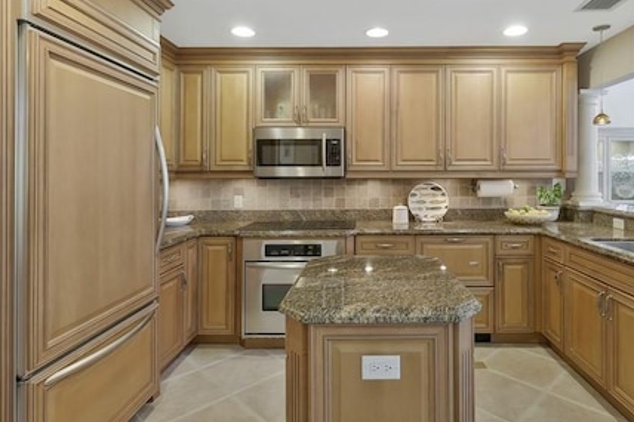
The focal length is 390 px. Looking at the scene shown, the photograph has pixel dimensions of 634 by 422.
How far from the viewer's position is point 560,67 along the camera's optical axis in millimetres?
3210

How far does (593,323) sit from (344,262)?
1711mm

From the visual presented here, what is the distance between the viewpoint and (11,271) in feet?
5.19

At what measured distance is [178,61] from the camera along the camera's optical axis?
3627 mm

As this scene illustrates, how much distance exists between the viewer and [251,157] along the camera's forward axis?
11.9ft

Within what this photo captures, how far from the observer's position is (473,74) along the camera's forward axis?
10.9 ft

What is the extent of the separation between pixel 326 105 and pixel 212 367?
2.30m

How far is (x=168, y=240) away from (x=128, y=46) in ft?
4.24

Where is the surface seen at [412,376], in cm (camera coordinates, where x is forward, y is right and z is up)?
(131, 32, -54)

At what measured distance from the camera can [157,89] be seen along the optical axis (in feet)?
8.05

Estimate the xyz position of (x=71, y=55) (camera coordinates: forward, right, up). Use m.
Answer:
(1.73, -1.02, 0.66)

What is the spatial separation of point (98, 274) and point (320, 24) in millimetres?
2181

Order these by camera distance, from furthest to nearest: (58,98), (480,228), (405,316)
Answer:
1. (480,228)
2. (58,98)
3. (405,316)

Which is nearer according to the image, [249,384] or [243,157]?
[249,384]

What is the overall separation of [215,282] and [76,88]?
193cm

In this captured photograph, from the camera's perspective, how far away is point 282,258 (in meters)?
3.23

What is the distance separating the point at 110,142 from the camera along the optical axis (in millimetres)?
2016

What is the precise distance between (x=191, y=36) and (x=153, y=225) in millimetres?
1728

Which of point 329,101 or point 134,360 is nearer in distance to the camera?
point 134,360

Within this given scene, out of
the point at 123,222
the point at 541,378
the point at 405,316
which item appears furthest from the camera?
the point at 541,378

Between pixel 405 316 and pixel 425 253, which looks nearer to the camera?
pixel 405 316

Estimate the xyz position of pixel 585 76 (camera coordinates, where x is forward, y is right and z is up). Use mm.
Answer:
(3308, 2558, 1274)

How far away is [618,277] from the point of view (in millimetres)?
2073
